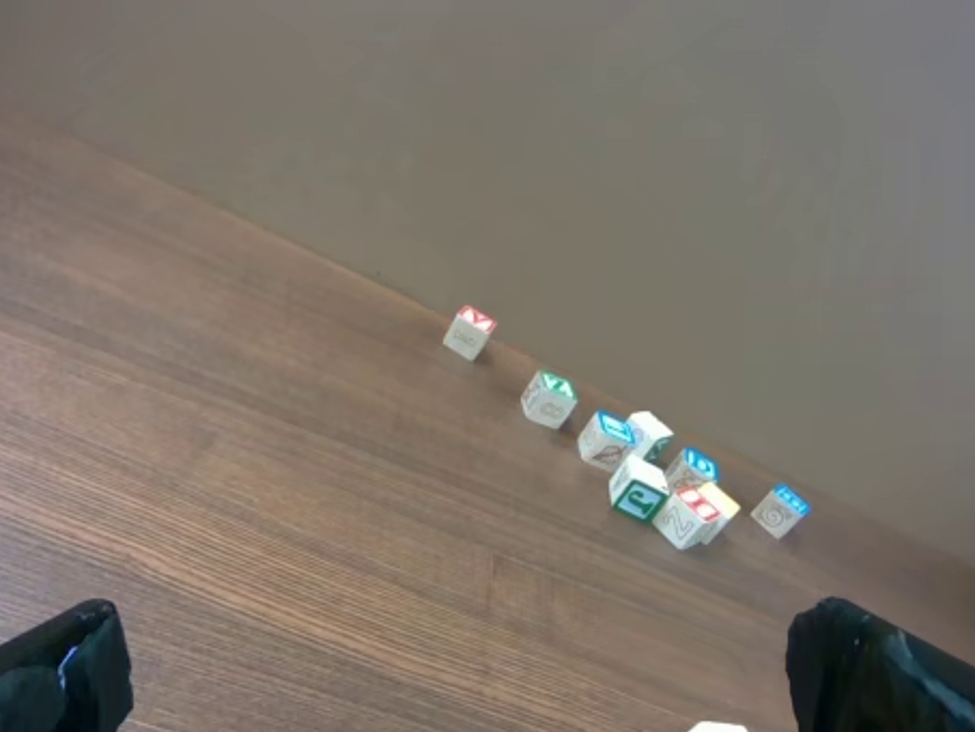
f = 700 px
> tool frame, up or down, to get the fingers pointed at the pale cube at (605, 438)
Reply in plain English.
You'd move down.
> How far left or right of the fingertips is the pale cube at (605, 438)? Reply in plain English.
Something like 98 mm right.
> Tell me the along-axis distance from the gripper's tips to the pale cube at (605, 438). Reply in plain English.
Something like 381 mm.
